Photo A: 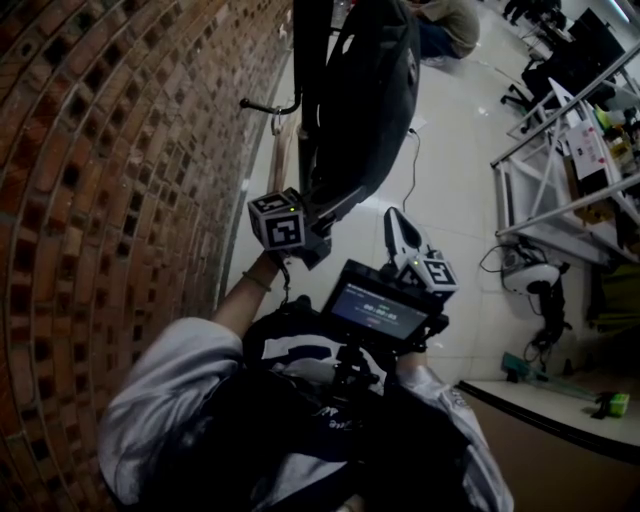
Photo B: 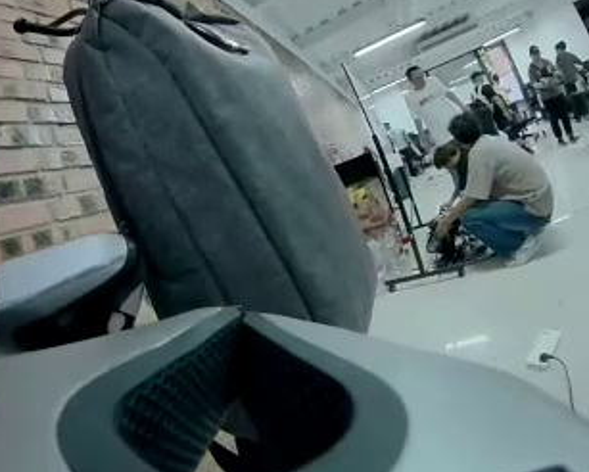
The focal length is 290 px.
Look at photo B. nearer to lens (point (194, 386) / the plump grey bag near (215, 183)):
point (194, 386)
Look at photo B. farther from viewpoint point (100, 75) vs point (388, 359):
point (100, 75)
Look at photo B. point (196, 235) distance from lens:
16.6 cm
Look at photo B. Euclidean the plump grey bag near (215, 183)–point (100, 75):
10.5 cm
